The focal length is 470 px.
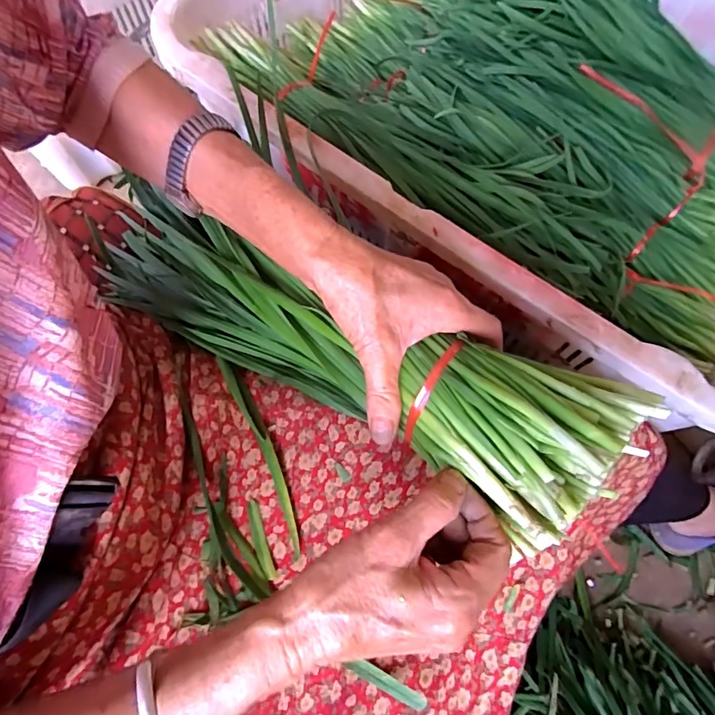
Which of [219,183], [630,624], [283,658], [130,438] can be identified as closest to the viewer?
[283,658]

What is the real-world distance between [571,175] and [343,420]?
0.376 metres

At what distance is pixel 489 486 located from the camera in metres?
0.249

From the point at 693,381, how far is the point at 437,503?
231 millimetres

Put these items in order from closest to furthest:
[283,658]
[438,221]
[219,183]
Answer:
[283,658] < [219,183] < [438,221]

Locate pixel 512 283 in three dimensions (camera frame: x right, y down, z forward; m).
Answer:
(0.119, -0.057, 0.365)

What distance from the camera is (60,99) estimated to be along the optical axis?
259mm

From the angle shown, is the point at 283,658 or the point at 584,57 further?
the point at 584,57

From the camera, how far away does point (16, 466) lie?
20.7 cm

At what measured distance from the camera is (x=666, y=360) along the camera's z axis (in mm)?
342

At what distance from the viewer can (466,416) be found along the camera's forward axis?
0.256m

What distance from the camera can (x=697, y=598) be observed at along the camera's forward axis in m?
0.637

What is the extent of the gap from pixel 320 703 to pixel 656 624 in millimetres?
549

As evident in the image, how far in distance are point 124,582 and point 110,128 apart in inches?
11.27

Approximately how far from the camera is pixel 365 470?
345 millimetres

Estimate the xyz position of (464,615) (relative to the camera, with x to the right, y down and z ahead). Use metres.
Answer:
(0.050, 0.121, 0.217)

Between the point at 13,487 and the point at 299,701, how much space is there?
0.709ft

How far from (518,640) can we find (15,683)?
12.31 inches

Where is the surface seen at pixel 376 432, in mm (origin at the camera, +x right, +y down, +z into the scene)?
(11, 44, 276)

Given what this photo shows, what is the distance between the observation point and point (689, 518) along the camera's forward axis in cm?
55.5

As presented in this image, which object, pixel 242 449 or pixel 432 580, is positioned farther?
pixel 242 449

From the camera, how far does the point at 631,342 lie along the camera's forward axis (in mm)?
349

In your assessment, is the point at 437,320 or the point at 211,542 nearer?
the point at 437,320
